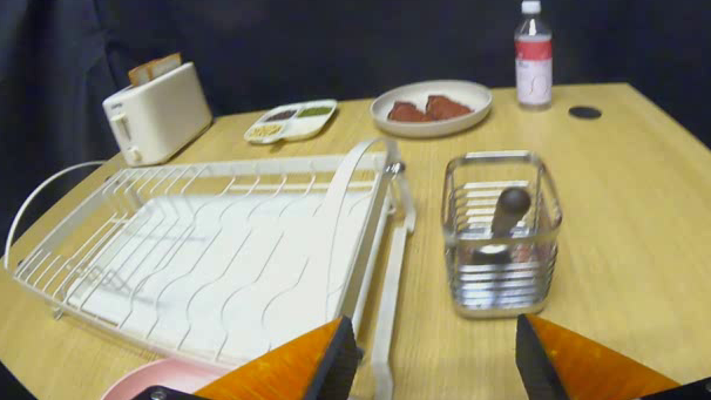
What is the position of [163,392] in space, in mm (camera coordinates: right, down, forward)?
(-56, 60, 83)

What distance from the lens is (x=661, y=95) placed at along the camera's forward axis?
1.927 feet

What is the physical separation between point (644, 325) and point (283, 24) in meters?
0.832

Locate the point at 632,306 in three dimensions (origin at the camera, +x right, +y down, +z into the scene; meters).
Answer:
(0.199, 0.099, 0.221)

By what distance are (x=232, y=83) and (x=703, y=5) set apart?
3.538 ft

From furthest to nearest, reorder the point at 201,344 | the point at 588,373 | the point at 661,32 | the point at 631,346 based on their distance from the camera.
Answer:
the point at 661,32
the point at 201,344
the point at 631,346
the point at 588,373

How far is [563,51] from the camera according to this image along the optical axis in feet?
1.998

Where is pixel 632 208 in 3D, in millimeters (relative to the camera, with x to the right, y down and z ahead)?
(268, 16, 306)

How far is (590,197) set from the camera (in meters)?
0.336

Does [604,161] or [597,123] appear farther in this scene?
[597,123]

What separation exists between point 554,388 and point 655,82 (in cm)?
81.5

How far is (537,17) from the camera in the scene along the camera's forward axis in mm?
463

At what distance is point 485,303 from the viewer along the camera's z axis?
0.244m

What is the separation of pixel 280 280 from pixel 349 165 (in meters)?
0.146

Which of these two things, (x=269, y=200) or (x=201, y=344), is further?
(x=269, y=200)

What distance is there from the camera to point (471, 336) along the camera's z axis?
0.816ft

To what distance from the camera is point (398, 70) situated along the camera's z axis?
0.735 m

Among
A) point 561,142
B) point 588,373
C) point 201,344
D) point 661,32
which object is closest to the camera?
point 588,373

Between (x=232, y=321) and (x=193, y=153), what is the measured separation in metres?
0.464

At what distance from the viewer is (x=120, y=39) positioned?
0.844 metres

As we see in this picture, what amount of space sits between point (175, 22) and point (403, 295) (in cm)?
90.6

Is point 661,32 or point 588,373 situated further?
point 661,32

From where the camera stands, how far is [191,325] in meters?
0.296
